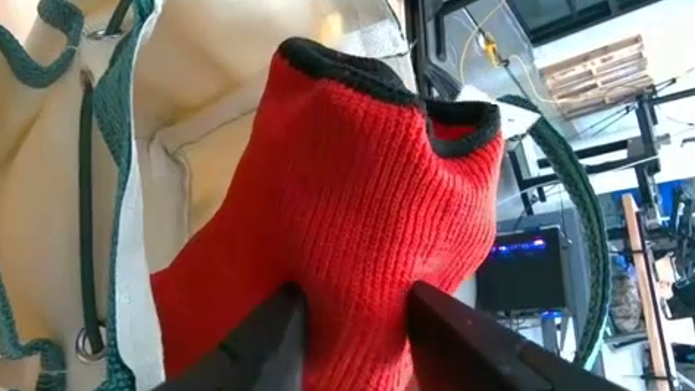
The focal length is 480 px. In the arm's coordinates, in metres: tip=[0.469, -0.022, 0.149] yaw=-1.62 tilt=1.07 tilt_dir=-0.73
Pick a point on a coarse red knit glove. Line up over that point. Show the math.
Coarse red knit glove: at (353, 247)
Going straight down, the gripper lands at: (363, 295)
Gap right in the picture ~ -0.017 m
Gap up in the picture ~ 0.005 m
Picture right, in the arm's axes = (cos(yaw), sin(yaw)) = (cos(-1.62), sin(-1.62)) = (-0.049, -0.999)
Picture up, in the arm's axes = (-sin(yaw), cos(yaw)) = (0.999, -0.049)
Move = gap right * picture right + gap up * picture up = -0.017 * (-0.049, -0.999) + 0.005 * (0.999, -0.049) = (0.006, 0.017) m
Target = tip + move = (0.469, -0.022) + (0.006, 0.017) = (0.475, -0.005) m
Distance to move = sqrt(0.006**2 + 0.017**2) = 0.018 m
Lined up to begin with (within 0.02 m)? 0.018 < 0.02, so yes
